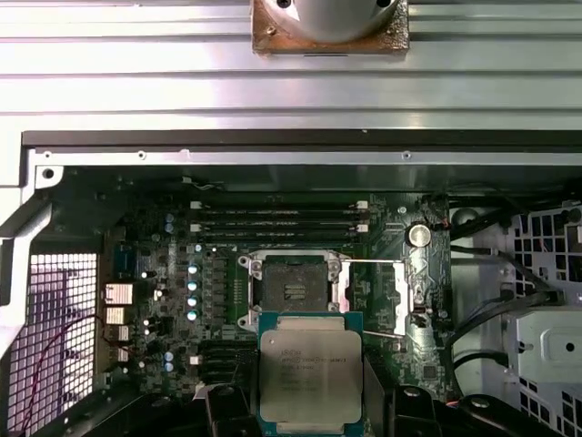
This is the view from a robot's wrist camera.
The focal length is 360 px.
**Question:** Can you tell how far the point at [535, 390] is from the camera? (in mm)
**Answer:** 305 millimeters

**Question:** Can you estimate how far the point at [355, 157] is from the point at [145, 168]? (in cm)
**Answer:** 11.3 centimeters

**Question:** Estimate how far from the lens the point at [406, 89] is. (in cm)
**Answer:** 36.1 centimeters

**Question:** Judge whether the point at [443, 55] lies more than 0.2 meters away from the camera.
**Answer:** yes

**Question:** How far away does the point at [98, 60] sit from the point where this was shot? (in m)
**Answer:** 0.365 meters

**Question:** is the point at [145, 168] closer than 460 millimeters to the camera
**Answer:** yes

